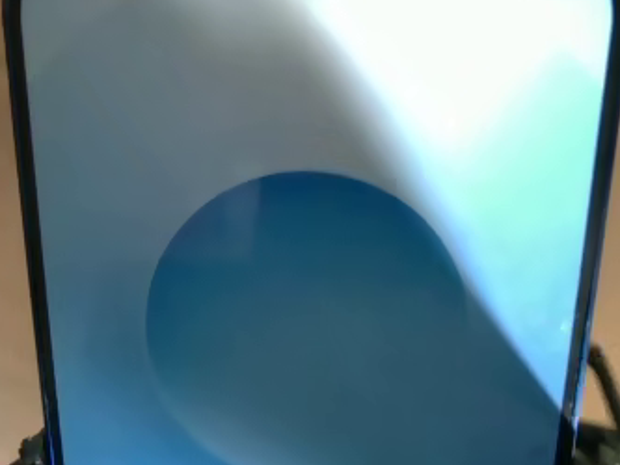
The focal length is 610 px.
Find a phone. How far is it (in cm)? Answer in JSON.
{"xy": [317, 116], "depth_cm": 7.7}
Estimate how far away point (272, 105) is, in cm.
7.7
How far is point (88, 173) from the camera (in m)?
0.079
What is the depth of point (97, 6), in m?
0.074
